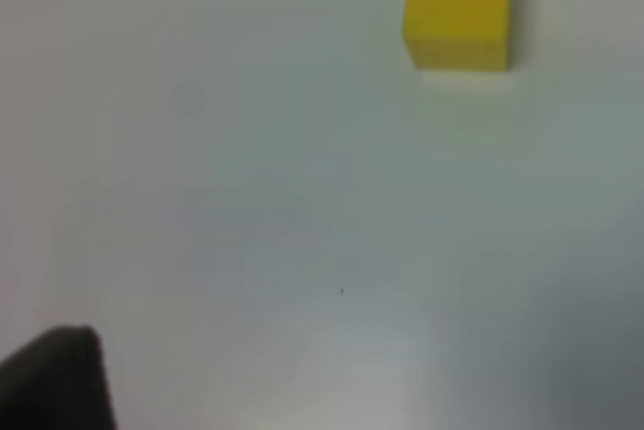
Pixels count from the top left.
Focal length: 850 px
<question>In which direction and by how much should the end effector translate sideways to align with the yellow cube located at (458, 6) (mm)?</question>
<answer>Right by 17mm</answer>
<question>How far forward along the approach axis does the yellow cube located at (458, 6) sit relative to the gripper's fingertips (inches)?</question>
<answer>8.8in</answer>
